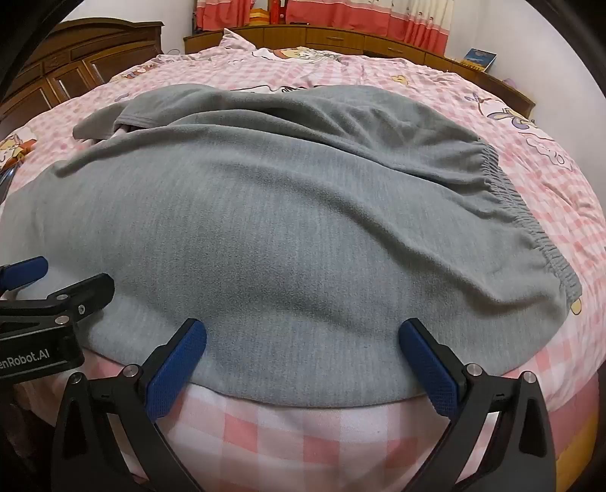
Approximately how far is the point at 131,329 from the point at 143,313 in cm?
1.1

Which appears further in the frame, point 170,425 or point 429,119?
point 429,119

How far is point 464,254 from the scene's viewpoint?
0.116 meters

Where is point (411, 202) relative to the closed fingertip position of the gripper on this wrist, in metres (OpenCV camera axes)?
(0.066, -0.069, 0.004)

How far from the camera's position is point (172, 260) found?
98 millimetres

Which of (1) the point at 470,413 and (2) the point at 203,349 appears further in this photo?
(2) the point at 203,349

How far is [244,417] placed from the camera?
3.03 inches

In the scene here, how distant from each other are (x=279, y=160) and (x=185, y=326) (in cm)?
10.4

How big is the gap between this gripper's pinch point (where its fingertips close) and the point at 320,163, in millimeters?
91

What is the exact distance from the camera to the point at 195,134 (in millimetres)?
141

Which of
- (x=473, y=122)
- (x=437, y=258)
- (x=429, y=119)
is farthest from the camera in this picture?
(x=473, y=122)

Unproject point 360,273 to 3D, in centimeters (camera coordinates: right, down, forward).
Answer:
(2.5, 0.9, 10.2)

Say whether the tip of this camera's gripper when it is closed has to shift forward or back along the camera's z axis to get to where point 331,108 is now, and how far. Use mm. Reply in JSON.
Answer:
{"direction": "forward", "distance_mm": 30}

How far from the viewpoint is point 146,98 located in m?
0.181

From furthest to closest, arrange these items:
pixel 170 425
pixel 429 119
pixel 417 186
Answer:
pixel 429 119
pixel 417 186
pixel 170 425

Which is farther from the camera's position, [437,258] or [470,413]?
[437,258]

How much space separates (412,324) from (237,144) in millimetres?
146

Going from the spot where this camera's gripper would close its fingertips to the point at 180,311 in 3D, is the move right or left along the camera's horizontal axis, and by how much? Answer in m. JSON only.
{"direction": "left", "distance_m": 0.059}

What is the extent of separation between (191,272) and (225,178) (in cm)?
5.6

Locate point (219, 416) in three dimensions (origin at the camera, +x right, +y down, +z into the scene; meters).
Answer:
(-0.035, 0.068, 0.075)

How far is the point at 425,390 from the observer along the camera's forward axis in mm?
72

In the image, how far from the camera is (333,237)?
0.355ft

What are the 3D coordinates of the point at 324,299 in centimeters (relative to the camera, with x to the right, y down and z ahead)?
(0.9, 1.9, 9.7)

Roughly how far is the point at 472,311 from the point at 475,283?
15mm

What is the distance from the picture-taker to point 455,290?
0.098 meters

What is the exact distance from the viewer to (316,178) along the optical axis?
4.84 inches

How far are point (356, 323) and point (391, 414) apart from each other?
0.045m
